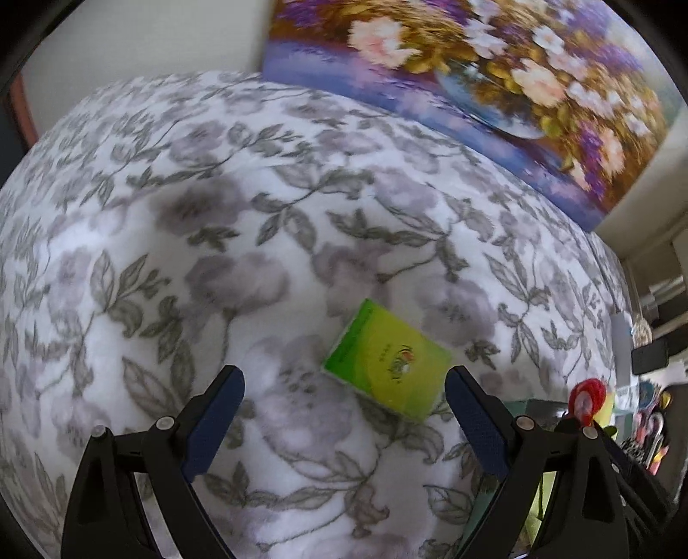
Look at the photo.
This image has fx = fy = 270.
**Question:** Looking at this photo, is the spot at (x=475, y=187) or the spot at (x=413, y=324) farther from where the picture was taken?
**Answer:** The spot at (x=475, y=187)

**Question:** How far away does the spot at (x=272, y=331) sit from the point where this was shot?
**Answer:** 6.0 inches

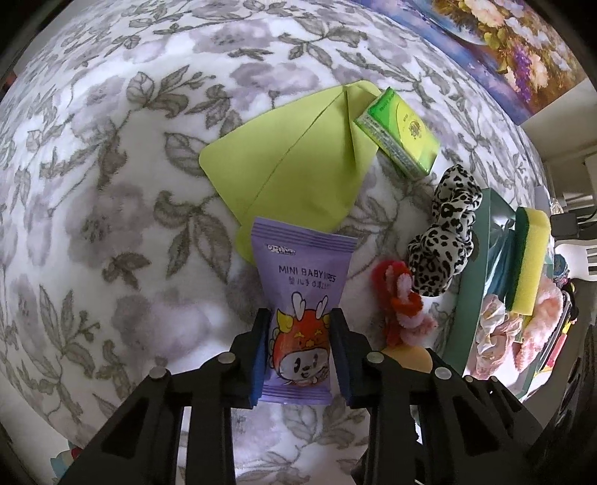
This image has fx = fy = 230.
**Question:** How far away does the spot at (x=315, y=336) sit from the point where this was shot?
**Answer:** 4.2 inches

